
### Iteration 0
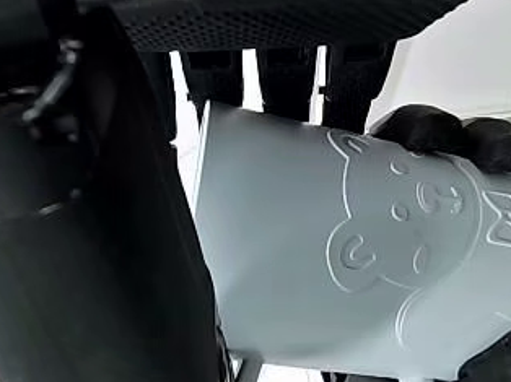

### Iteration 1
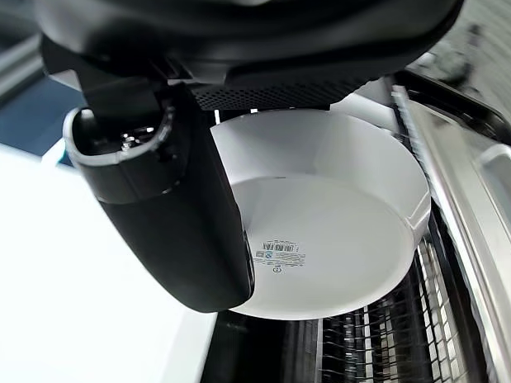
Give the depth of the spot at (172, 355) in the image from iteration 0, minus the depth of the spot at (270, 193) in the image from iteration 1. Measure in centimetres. -2.2 centimetres
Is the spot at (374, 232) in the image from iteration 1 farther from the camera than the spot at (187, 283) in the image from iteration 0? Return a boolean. true
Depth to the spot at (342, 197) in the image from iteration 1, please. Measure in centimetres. about 9.5 centimetres
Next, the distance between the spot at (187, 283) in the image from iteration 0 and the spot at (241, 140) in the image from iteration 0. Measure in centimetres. about 4.9 centimetres
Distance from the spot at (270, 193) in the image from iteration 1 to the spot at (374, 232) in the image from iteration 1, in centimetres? about 4.9 centimetres
